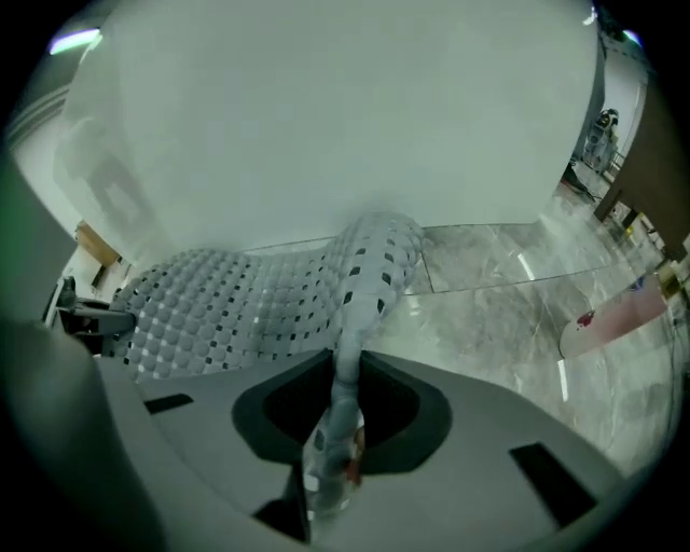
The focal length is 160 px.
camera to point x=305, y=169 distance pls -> 24.7 cm
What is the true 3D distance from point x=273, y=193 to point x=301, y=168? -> 7.4 cm
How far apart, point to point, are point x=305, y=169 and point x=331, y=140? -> 6.5 cm
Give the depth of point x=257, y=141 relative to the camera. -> 20.7 cm
